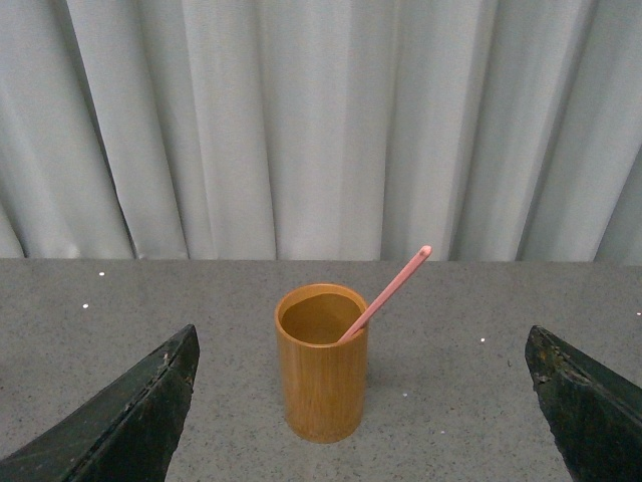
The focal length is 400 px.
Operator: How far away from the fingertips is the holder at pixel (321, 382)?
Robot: 0.250 m, roughly.
